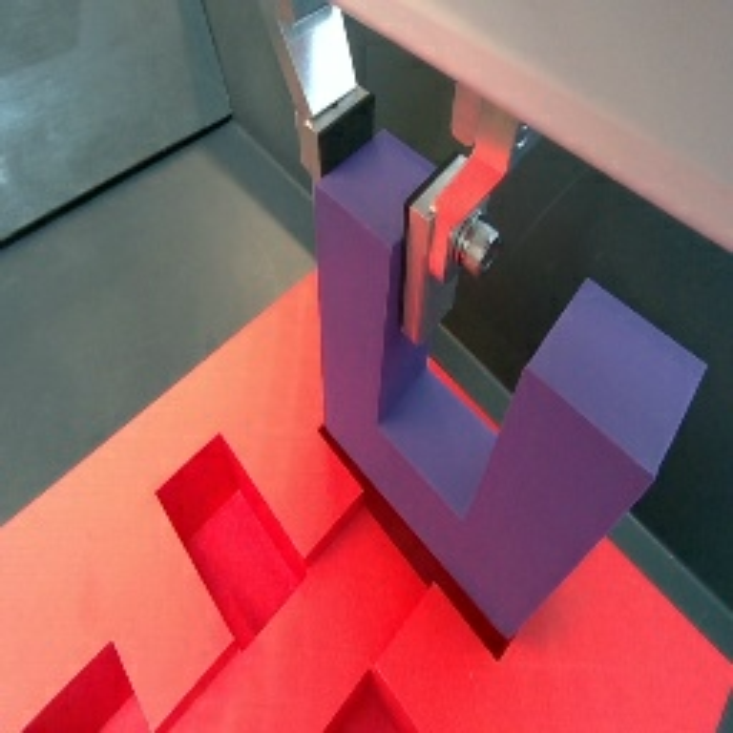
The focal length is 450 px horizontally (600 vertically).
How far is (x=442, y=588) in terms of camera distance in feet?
0.62

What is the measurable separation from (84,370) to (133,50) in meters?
0.23

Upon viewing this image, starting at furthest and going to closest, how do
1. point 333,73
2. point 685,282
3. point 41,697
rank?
point 685,282 > point 41,697 > point 333,73

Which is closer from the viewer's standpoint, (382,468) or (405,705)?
(405,705)

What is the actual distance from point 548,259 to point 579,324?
15.3cm

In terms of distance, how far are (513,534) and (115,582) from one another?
15.2 cm

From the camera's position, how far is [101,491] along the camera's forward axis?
0.19 metres

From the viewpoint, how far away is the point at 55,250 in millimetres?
339

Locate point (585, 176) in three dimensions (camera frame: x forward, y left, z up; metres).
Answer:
(0.222, -0.114, 0.072)

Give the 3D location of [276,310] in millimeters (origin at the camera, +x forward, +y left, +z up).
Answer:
(244, 45, 23)

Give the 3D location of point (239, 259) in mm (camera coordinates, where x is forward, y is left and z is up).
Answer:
(337, 90, 61)

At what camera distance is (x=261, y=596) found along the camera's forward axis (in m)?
0.22

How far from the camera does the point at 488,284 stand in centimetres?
27.8

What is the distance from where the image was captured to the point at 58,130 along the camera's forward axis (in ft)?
1.16

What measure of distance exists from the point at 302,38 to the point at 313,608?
153 mm

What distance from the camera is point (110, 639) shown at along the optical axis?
16.6 cm

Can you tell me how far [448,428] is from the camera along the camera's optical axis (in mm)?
173

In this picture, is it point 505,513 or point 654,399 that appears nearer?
point 654,399

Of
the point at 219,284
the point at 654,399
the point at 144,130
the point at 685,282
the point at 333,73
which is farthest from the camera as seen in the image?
the point at 144,130

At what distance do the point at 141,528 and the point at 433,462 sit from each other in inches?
4.84

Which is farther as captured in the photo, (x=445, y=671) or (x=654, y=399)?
(x=445, y=671)

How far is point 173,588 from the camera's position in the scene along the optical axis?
176 millimetres

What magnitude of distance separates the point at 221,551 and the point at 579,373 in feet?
0.62
